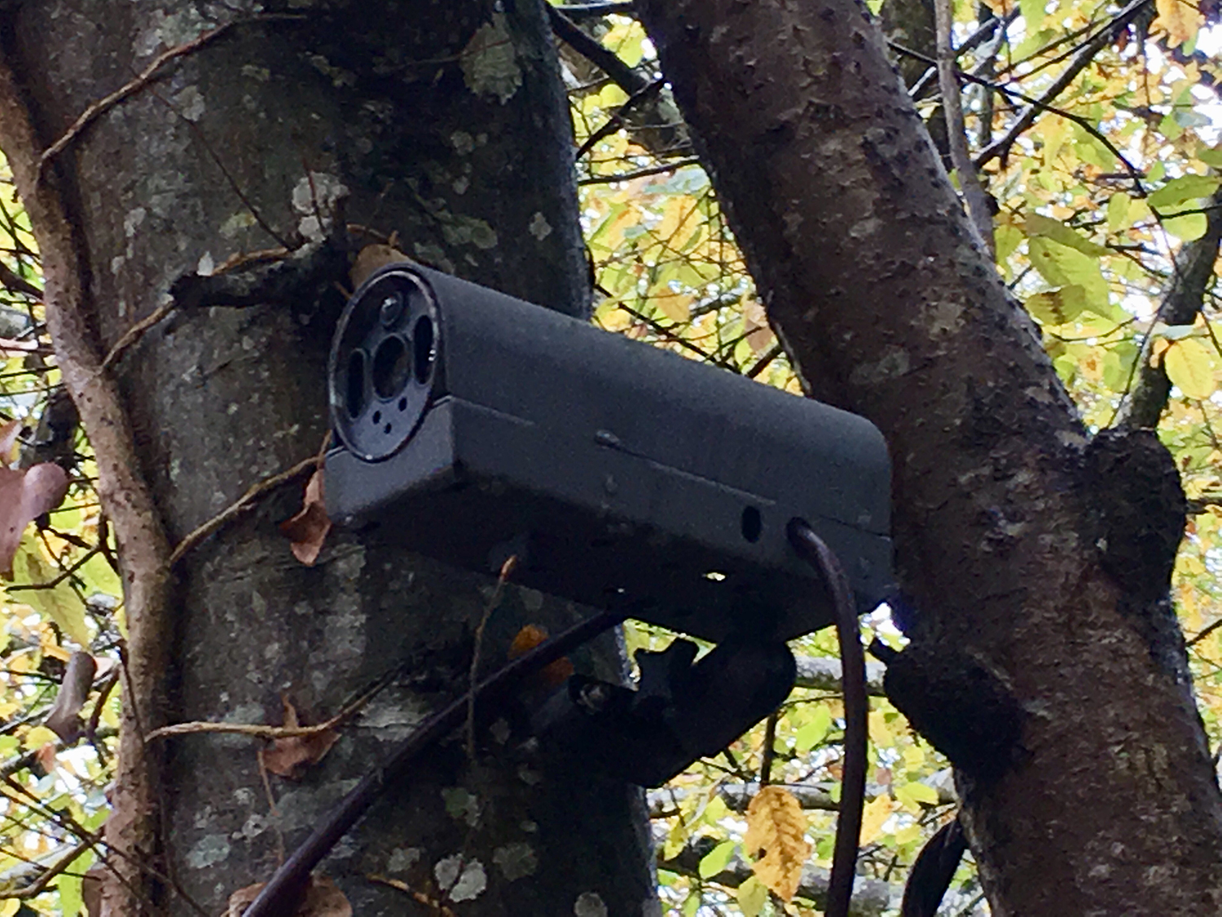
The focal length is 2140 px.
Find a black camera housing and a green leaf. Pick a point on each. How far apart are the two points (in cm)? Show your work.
Black camera housing: pixel (594, 464), depth ≈ 71.3 cm
Green leaf: pixel (53, 597), depth ≈ 113.3 cm
Offset across the image ≈ 29.8 cm
Depth offset = 113.3 − 71.3 = 42.0 cm
Total distance = √(offset across the image² + depth offset²) = √(29.8² + 42.0²) = 51.5 cm
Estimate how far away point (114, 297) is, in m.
0.90
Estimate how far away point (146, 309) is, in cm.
88.6
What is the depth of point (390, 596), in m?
0.81
